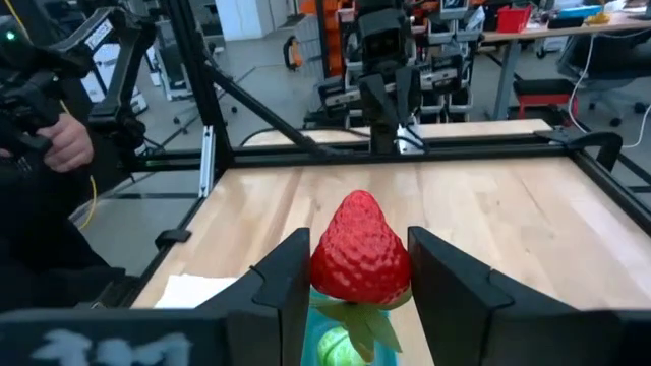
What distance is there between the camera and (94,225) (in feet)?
6.274

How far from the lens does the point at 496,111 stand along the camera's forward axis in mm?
2467

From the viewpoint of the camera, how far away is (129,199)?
2108 millimetres

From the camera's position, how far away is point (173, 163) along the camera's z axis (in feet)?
2.490

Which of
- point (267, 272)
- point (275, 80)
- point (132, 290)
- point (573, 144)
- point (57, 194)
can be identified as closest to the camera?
point (267, 272)

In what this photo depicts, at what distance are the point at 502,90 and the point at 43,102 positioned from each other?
2602mm

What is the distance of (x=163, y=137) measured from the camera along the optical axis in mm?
2766

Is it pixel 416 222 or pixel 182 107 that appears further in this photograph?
pixel 182 107

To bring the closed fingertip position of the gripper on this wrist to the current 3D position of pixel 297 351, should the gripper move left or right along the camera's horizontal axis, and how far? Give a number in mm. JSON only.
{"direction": "left", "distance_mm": 17}

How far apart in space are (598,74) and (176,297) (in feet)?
9.102

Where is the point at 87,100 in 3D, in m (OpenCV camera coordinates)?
(-1.532, -0.539, 2.090)

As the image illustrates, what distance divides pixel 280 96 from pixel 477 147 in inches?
109.18

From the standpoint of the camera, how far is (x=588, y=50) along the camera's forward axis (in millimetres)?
2077

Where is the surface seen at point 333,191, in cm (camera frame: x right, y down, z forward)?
(1.2, 1.4, 62.2)

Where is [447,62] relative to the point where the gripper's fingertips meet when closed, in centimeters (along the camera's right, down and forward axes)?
(14.7, -17.8, 32.0)

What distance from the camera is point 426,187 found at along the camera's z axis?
602 mm

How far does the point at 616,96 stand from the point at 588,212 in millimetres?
2857

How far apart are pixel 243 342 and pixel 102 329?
16 millimetres

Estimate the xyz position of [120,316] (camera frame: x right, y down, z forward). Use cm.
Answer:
(-2.2, 1.4, 3.4)

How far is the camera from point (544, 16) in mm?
1912

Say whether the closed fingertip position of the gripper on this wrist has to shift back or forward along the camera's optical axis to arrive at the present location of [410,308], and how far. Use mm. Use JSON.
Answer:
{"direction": "forward", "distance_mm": 290}

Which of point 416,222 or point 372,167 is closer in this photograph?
point 416,222

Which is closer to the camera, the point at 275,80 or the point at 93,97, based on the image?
the point at 93,97

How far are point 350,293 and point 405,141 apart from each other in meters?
0.638

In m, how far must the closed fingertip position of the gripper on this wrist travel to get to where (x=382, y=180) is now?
0.537

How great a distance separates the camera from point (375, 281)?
9.0cm

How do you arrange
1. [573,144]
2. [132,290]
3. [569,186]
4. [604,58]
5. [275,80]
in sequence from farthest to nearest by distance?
[275,80] → [604,58] → [573,144] → [569,186] → [132,290]
